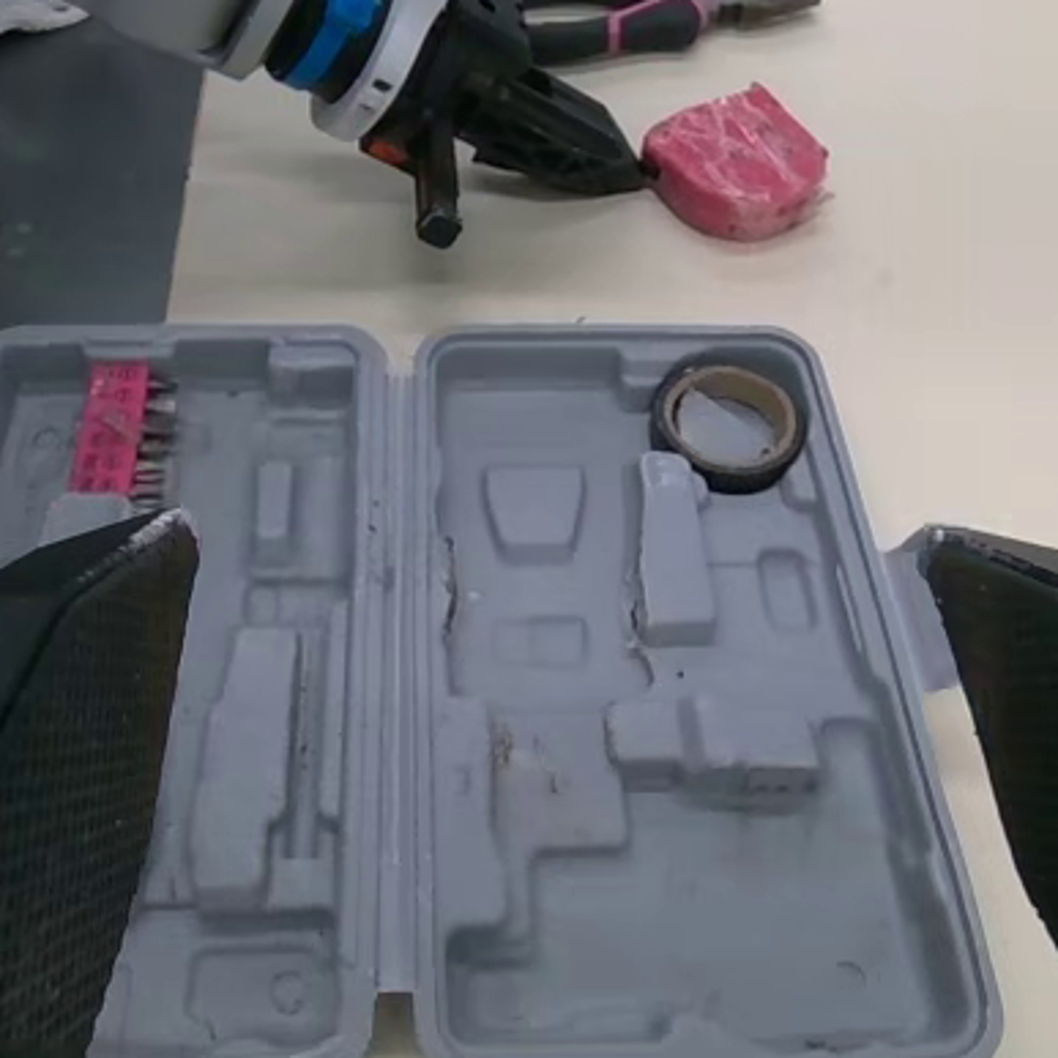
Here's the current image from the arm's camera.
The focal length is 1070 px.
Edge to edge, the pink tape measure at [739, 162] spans 5.8 centimetres.
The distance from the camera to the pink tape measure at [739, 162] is 36.5 centimetres.
